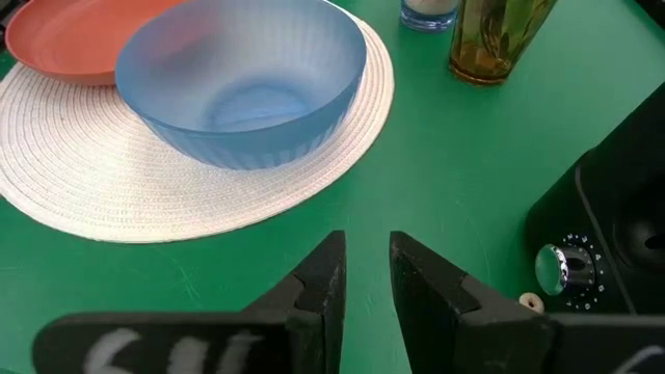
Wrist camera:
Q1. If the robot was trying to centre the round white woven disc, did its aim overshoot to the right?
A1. yes

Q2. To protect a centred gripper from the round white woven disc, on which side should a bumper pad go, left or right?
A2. left

